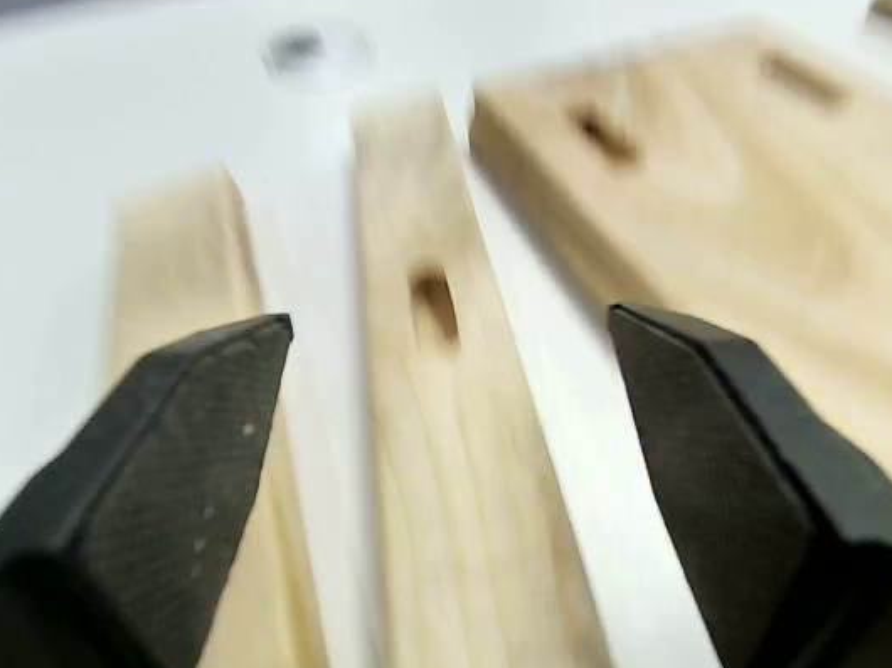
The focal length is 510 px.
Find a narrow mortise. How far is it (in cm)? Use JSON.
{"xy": [785, 71], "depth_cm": 22.9}
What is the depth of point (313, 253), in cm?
20.9
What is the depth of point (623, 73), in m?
0.226
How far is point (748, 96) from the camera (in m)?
0.215
